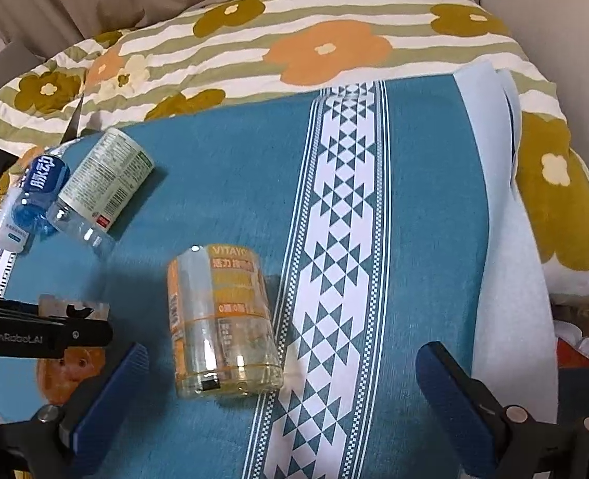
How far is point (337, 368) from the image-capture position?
0.592ft

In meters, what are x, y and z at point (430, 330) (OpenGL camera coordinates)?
(0.083, -0.054, -0.176)

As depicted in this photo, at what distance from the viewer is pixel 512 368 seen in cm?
11.1

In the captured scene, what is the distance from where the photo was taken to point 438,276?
190mm

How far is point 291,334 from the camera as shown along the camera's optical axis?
0.197 metres

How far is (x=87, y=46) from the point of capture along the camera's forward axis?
109.4cm

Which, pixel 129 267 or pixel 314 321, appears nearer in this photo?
pixel 314 321

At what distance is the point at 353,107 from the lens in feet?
0.903

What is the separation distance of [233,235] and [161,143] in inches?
6.45

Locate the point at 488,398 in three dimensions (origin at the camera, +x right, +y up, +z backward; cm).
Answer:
(5.7, -4.5, -7.2)

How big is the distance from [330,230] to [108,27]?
5.617ft

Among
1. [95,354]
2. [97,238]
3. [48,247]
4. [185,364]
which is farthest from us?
[48,247]

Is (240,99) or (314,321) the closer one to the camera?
(314,321)

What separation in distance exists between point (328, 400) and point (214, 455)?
0.085 m

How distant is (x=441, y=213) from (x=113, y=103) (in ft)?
3.229

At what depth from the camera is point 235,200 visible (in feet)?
0.846

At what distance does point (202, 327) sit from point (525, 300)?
0.157m

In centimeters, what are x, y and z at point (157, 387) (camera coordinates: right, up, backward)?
(-9.9, -10.7, -19.9)

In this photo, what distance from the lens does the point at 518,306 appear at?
0.120 metres

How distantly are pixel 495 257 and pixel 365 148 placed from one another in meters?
0.142

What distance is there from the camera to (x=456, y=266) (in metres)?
0.188

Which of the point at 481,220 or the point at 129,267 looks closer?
the point at 481,220

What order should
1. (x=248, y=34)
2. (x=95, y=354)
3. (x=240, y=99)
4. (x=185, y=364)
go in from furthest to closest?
(x=248, y=34) > (x=240, y=99) > (x=95, y=354) > (x=185, y=364)
